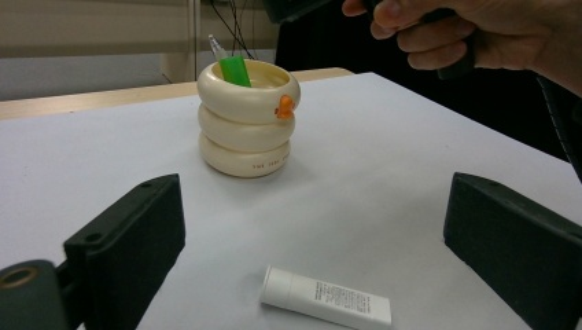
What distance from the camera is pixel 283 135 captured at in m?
0.30

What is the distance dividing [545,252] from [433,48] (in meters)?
0.18

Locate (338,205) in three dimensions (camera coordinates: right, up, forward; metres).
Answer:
(0.050, -0.042, 0.307)

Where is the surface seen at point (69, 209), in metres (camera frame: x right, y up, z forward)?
(-0.185, -0.038, 0.248)

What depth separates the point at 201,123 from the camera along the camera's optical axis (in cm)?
29.7

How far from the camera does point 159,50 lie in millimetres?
1542

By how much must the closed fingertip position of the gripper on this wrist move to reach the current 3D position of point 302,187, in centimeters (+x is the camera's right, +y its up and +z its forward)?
(0.4, -1.8, 20.9)

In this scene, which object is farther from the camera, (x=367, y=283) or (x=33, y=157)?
(x=33, y=157)

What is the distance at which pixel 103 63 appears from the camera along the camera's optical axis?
6.892ft

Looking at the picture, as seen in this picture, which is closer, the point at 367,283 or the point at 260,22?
the point at 367,283

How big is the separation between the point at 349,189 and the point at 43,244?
10.89 inches

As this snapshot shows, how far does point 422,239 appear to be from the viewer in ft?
0.94

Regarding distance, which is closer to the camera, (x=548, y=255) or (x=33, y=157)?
(x=548, y=255)

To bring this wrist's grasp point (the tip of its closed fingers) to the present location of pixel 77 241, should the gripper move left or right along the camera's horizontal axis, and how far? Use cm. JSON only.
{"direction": "left", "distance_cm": 5.2}

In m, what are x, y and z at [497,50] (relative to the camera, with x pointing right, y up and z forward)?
(0.140, 0.077, 0.199)

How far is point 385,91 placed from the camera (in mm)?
634

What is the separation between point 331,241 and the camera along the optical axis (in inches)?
10.50

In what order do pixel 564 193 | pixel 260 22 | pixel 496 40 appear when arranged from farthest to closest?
pixel 260 22 → pixel 564 193 → pixel 496 40

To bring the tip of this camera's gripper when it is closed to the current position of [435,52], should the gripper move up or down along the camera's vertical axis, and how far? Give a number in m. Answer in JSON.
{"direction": "up", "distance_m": 0.084}

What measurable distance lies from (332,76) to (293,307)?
0.59m

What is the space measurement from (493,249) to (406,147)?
1.252ft

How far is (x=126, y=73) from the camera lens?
2.06 meters

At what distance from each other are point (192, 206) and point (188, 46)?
1566mm

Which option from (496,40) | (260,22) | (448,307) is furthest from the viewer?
(260,22)

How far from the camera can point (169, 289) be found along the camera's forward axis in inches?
8.15

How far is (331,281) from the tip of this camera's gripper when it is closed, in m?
0.15

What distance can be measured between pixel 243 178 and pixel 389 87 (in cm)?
47.8
